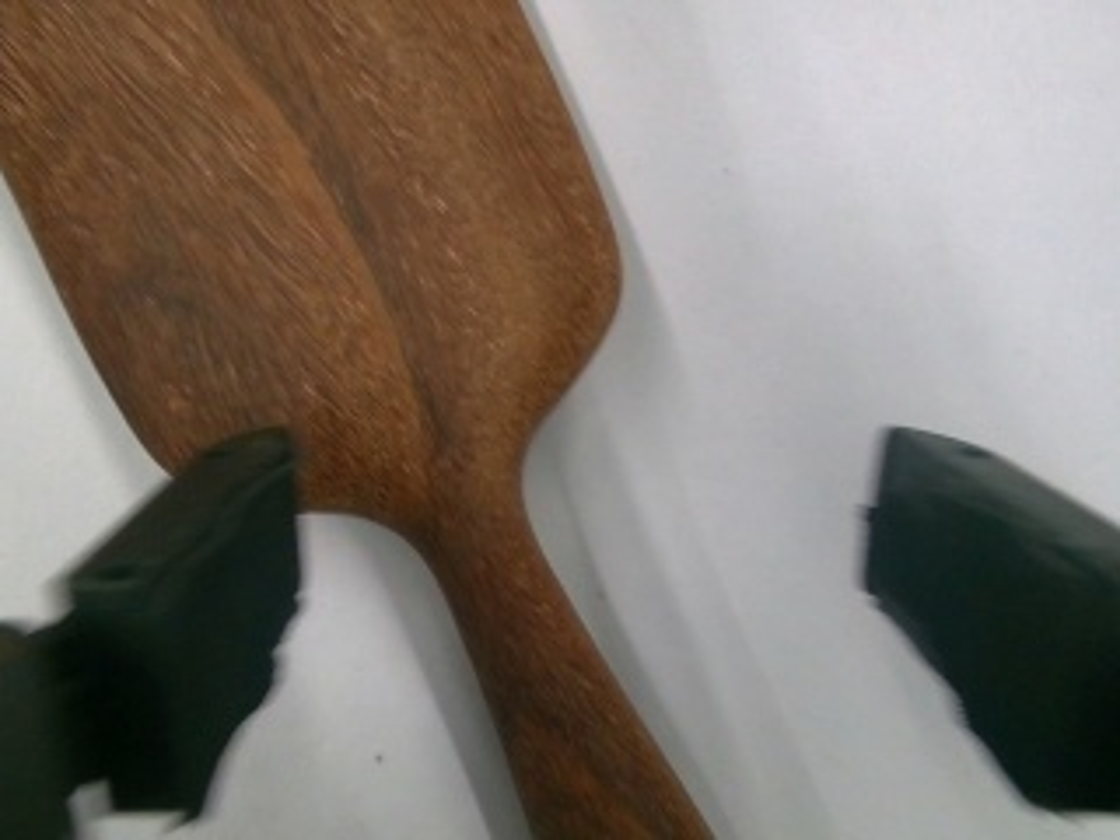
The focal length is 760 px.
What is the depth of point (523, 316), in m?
0.101
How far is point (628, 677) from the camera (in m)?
0.142
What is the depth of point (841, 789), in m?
0.141
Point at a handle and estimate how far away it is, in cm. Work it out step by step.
Pixel: (593, 775)
Edges: (490, 710), (598, 651)
Size in pixels = √((598 - 490)² + (710 - 651)²) = 123 px
Physical size ≈ 1.9 cm
Distance from the camera = focal length × physical size / size in pixels = 760 × 1.9 / 123 = 11.7 cm
